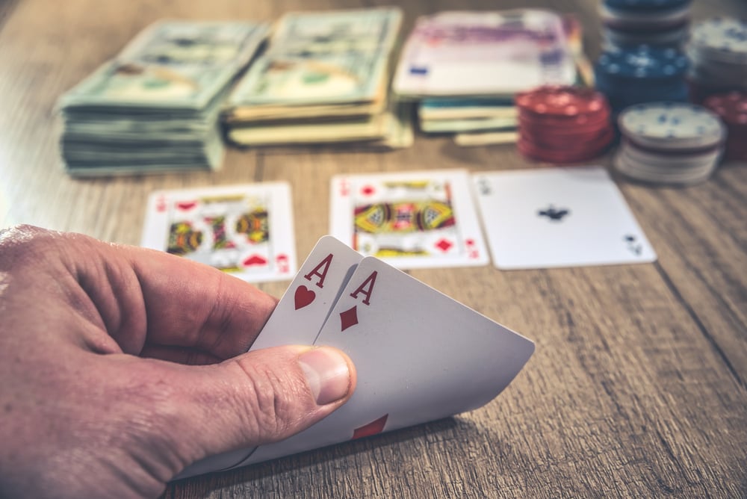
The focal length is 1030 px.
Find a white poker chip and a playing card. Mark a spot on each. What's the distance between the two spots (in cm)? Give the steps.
White poker chip: pixel (671, 125), depth ≈ 40.1 cm
Playing card: pixel (406, 358), depth ≈ 28.8 cm
Difference in the image plane ≈ 13.3 cm
Depth difference = 40.1 - 28.8 = 11.3 cm
Total distance = √(difference in the image plane² + depth difference²) = √(13.3² + 11.3²) = 17.5 cm
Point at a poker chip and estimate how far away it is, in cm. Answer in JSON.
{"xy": [668, 143], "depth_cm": 39.4}
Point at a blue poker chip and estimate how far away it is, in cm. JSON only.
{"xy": [643, 63], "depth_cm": 43.3}
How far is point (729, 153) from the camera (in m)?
0.414
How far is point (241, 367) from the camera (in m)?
0.269
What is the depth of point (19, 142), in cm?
45.1
